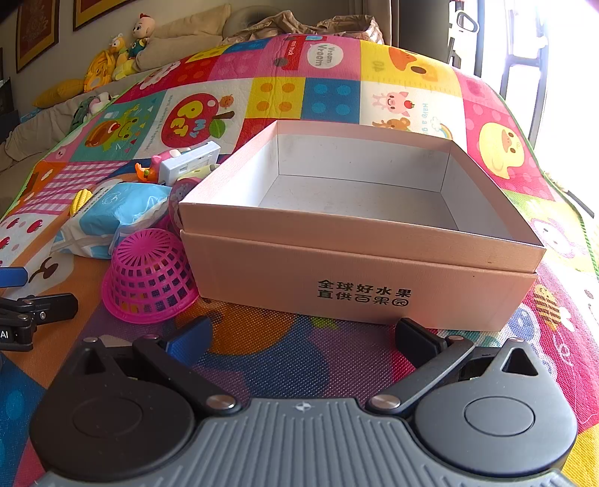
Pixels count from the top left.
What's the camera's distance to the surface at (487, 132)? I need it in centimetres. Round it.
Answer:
41 cm
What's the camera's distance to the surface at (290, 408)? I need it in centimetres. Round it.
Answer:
5 cm
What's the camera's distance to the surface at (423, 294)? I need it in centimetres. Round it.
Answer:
13 cm
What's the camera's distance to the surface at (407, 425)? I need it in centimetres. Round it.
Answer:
5 cm
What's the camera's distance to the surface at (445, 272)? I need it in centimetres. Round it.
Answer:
12 cm
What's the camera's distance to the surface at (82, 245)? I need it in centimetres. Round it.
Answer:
19 cm
